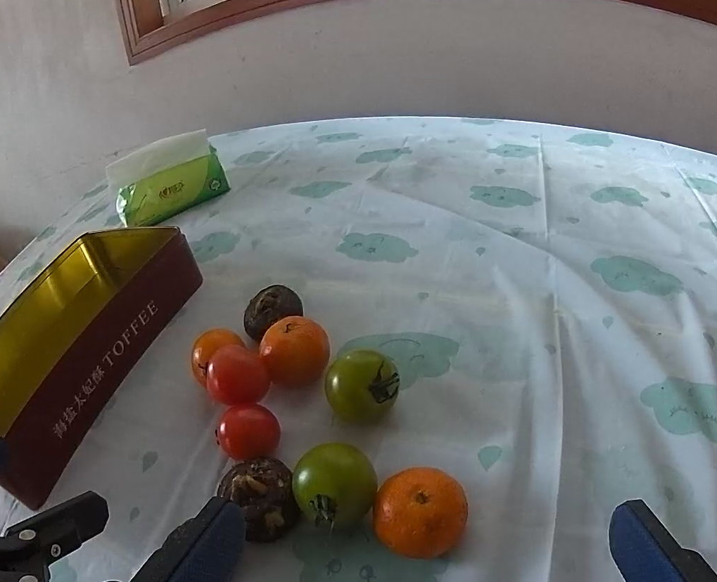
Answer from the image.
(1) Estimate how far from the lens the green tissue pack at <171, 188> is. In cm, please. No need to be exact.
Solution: Roughly 47cm.
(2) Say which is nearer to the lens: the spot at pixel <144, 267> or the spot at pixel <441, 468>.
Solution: The closer one is the spot at pixel <441, 468>.
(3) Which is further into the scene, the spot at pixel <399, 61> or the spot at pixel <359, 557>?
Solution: The spot at pixel <399, 61> is further away.
